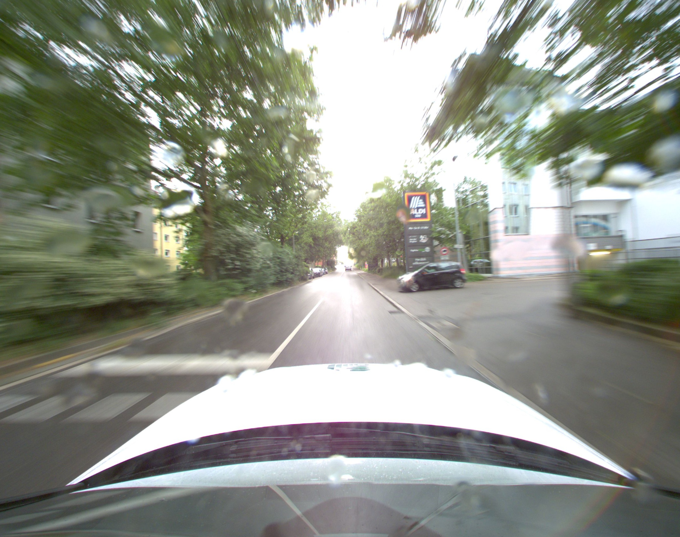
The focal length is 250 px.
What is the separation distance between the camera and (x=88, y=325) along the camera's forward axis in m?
5.35

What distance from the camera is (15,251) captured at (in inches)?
179

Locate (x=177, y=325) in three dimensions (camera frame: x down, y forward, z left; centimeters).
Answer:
(156, 694, 457)

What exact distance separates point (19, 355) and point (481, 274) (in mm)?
24771

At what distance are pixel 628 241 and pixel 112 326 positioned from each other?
17.4 m

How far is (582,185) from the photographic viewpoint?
6.58 metres

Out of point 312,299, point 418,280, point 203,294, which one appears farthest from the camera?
point 418,280

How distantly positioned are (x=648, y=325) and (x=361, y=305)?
7.63m

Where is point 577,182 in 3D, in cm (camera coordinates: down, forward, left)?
(-205, 625, -571)

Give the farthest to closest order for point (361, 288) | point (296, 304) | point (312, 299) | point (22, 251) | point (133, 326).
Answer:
point (361, 288) → point (312, 299) → point (296, 304) → point (133, 326) → point (22, 251)

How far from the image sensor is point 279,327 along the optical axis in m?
6.73

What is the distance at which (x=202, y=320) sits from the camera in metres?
7.82

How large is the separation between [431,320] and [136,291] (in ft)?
24.8

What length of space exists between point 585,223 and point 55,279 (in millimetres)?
34262

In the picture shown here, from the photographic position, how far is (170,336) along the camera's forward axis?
5.96 metres

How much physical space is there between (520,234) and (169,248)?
53186 millimetres

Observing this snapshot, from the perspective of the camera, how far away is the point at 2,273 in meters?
4.32

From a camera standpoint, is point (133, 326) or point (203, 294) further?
point (203, 294)

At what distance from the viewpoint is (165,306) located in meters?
7.81

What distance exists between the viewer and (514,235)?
66.3 ft

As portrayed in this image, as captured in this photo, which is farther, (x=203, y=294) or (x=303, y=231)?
(x=303, y=231)

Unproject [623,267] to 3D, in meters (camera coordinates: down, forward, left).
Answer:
(0.01, 5.80, -6.35)
